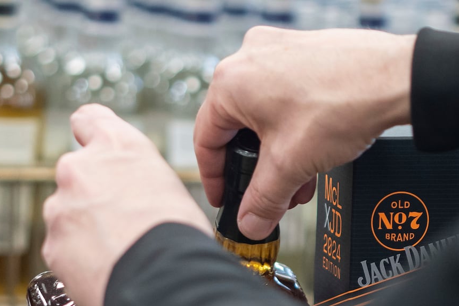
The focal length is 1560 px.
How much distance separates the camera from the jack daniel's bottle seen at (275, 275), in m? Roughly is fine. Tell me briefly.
The depth is 0.96m.
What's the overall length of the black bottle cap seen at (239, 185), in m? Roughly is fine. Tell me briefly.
Approximately 0.07m.
